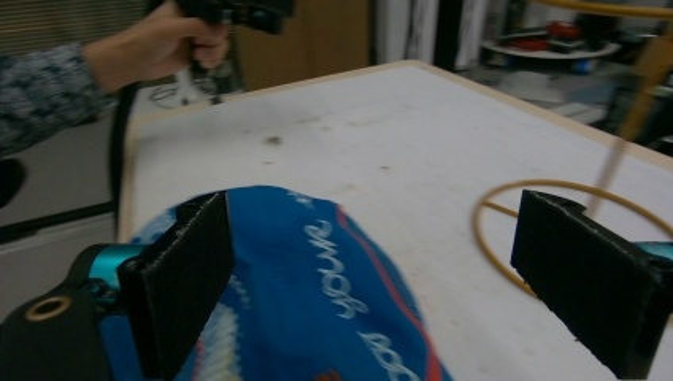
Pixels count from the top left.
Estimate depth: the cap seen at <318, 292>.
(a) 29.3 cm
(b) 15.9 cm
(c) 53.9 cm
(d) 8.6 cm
b
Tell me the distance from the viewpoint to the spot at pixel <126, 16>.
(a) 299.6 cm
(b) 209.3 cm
b
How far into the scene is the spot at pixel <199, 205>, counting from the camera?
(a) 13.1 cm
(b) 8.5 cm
b
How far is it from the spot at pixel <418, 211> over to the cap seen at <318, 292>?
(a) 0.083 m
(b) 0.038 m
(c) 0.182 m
c
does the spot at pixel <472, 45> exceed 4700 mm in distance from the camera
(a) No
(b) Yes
a
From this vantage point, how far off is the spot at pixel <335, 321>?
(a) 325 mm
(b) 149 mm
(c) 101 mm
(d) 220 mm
b
